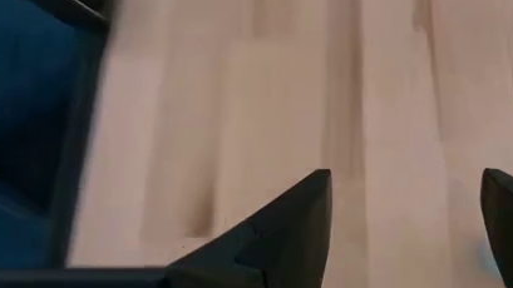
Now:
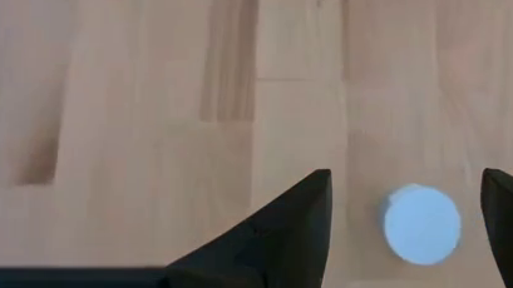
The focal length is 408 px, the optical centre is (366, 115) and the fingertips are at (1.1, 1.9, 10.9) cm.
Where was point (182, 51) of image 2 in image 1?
[305, 126]
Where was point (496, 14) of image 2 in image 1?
out of view
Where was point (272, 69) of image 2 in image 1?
[379, 134]
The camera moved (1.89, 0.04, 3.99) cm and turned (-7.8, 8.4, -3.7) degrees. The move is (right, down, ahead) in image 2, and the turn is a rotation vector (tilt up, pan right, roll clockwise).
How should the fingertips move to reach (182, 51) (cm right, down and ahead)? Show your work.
Same point in image 1: (305, 126)
Lens distortion: small
With the camera's turn undone = (305, 126) rotated by (7.8, -8.4, 3.7) degrees = (243, 64)
Shift in x = 243 − 182 = 61 px
Pixels from centre = 243 − 366 = -123 px
Depth = (focal length × move right − pixels from centre × move ahead) ÷ shift = (408 × 1.89 − (-123) × 3.99) ÷ 61 = (771.12 − (-490.77)) ÷ 61 = 1261.89 ÷ 61 = 20.7 cm
Right of the camera = (x − centre x) × depth ÷ focal length = (182 − 366) × 20.7 ÷ 408 = -9.3 cm
Down from the camera = (y − centre y) × depth ÷ focal length = (51 − 115) × 20.7 ÷ 408 = -3.2 cm
From the fingertips = (right, down, depth) − fingertips = (-9.3, -3.2, 20.7) − (1.1, 1.9, 10.9) = (-10.4, -5.1, 9.8) cm
Between the fingers? no
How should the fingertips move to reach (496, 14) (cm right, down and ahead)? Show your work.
Same point in image 1: out of view, so can't triangulate
Estimated depth ≈ 22.0 cm
Right of the camera = (x − centre x) × depth ÷ focal length = (496 − 366) × 22.0 ÷ 408 = 7.0 cm
Down from the camera = (y − centre y) × depth ÷ focal length = (14 − 115) × 22.0 ÷ 408 = -5.4 cm
From the fingertips = (right, down, depth) − fingertips = (7.0, -5.4, 22.0) − (1.1, 1.9, 10.9) = (5.9, -7.3, 11.1) cm
Between the fingers? no
